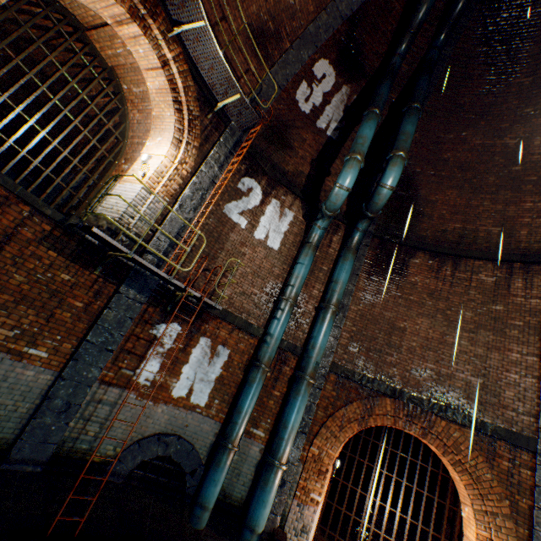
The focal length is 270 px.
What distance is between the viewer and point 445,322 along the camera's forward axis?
26.8ft

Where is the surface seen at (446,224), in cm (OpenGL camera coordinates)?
(624, 163, -957)

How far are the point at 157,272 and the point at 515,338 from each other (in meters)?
9.25

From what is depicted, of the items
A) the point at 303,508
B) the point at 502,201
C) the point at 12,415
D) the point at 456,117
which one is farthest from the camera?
the point at 456,117

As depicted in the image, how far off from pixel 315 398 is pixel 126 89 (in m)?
10.7

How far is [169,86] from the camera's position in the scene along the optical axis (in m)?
6.66

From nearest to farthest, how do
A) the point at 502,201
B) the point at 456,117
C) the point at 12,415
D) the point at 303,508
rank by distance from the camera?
1. the point at 12,415
2. the point at 303,508
3. the point at 502,201
4. the point at 456,117

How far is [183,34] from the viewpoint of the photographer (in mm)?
6387

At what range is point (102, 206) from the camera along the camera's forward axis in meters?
6.53

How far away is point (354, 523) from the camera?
12047 mm

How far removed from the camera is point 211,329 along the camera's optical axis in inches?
298

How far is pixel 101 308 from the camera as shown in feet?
19.6

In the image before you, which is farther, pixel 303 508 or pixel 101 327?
pixel 303 508

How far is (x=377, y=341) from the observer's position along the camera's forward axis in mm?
8352

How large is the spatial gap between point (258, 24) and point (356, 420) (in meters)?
11.9

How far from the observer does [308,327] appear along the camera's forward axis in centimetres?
849

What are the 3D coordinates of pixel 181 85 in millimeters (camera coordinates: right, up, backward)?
(-2237, 4633, -6785)

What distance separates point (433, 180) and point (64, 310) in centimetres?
1199

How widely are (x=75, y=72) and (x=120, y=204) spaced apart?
236 inches

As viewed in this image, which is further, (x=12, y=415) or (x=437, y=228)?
(x=437, y=228)

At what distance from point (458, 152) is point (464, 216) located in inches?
97.8

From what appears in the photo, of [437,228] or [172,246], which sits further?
[437,228]

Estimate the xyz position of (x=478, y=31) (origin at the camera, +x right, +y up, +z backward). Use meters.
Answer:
(6.92, 7.96, -9.02)
